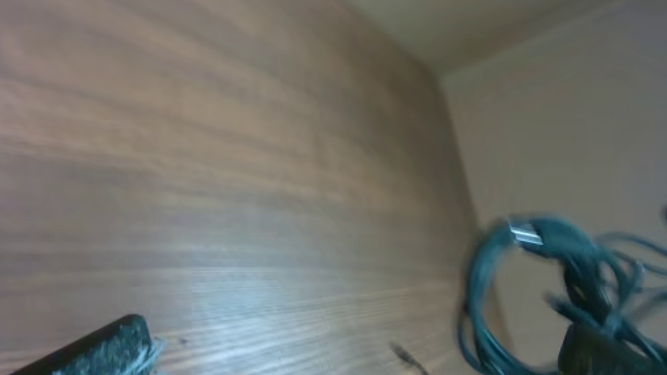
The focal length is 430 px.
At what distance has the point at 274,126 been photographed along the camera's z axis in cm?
49.3

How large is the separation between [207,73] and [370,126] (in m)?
0.308

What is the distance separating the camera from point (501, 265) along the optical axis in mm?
940

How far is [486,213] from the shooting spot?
0.972 m

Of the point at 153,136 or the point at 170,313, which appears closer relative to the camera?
the point at 170,313

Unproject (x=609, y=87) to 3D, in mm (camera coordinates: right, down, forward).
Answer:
(577, -209, 848)

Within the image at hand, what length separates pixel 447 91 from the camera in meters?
1.075

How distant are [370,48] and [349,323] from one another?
19.77 inches

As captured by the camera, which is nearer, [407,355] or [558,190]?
[407,355]

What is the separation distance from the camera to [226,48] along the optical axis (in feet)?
1.548

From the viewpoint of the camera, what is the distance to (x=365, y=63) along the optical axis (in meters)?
0.739

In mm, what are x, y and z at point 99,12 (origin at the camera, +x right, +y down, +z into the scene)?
(-192, -144, 362)

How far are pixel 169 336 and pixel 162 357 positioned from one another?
1.5 centimetres

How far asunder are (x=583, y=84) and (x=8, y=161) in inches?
38.49

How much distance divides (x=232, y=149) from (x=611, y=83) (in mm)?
816

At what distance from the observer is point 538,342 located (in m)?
0.873

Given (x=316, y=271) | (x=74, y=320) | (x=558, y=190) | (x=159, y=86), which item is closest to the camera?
(x=74, y=320)

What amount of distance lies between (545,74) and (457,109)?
0.216 meters

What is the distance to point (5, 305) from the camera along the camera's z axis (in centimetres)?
25.5

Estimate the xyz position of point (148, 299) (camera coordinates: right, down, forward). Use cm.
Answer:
(-13.5, 8.2, 31.9)

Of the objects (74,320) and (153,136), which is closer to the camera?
(74,320)

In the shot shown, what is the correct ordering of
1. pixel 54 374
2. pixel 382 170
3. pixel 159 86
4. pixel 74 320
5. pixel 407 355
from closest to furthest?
pixel 54 374 < pixel 74 320 < pixel 159 86 < pixel 407 355 < pixel 382 170

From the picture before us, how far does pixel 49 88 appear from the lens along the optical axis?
311mm
